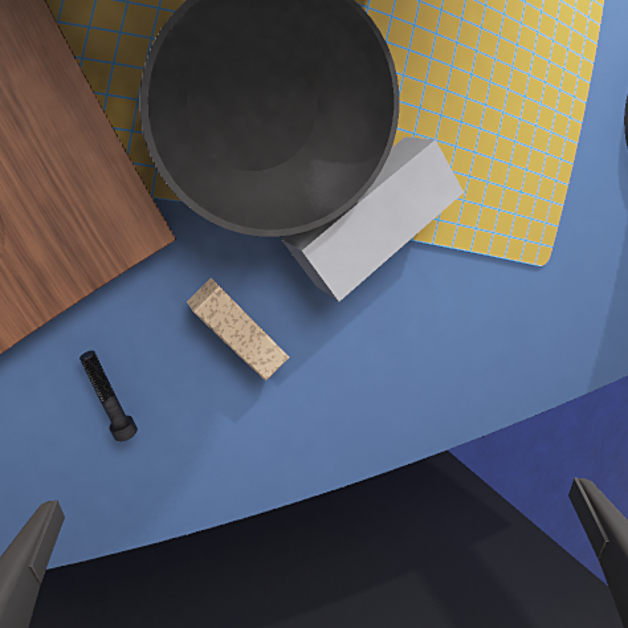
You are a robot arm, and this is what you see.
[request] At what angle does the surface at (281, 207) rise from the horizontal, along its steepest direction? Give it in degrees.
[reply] 56
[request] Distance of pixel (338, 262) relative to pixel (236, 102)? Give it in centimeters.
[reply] 8.3
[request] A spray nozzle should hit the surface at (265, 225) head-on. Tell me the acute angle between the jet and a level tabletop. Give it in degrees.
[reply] 10
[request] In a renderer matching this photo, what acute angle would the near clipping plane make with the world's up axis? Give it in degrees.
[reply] 60
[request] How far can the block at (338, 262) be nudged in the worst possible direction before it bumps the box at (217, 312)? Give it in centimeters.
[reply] 3.3
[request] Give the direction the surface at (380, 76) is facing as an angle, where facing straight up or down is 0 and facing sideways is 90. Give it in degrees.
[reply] 83
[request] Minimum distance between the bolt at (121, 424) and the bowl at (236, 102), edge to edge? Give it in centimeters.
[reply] 7.9
